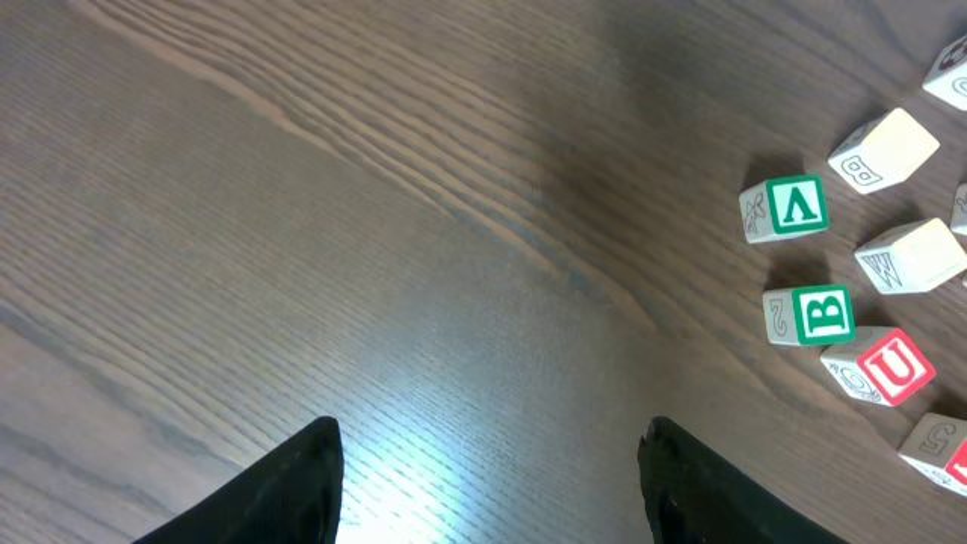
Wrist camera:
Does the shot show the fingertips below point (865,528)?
No.

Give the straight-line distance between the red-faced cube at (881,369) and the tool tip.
Approximately 257 millimetres.

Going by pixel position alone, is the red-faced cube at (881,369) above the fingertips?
Yes.

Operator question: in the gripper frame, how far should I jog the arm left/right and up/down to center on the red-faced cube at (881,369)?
204 millimetres to the right, 82 millimetres down.

